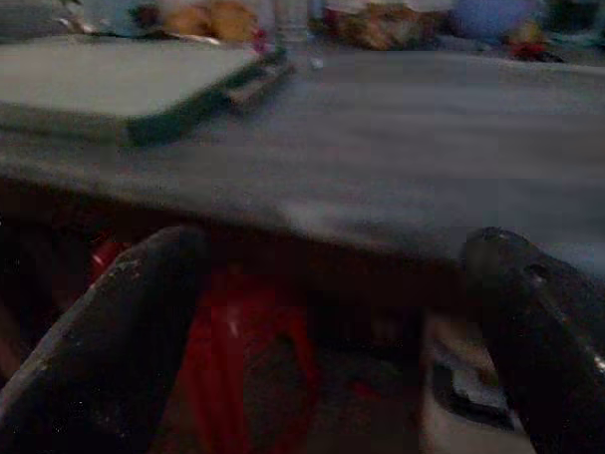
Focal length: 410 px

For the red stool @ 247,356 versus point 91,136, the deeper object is the red stool @ 247,356.
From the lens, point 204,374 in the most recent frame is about 0.53 m away.
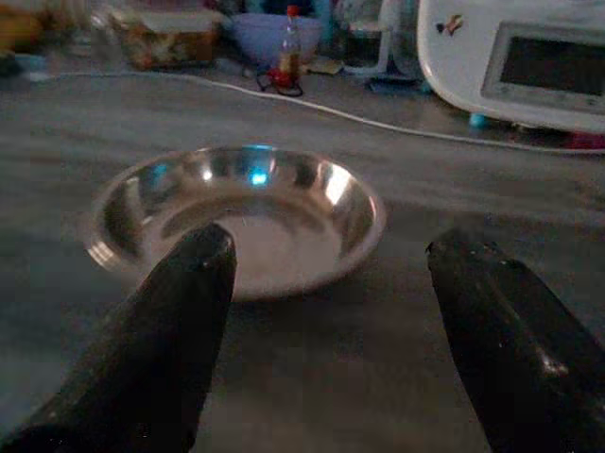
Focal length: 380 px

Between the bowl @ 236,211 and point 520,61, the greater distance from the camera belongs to point 520,61.
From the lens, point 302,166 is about 0.23 m away.
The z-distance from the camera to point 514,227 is 0.24 m.
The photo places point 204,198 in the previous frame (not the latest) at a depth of 0.23 m.
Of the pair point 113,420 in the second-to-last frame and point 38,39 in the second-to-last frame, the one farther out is point 38,39 in the second-to-last frame.
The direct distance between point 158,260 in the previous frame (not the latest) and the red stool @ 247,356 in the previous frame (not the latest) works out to 0.53 m.
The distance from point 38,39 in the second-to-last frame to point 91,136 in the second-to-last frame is 0.38 m.
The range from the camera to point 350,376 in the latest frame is 0.14 m.
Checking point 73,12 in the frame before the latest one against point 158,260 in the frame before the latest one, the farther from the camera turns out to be point 73,12 in the frame before the latest one.
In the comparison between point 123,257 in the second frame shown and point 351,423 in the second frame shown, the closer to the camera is point 351,423 in the second frame shown.
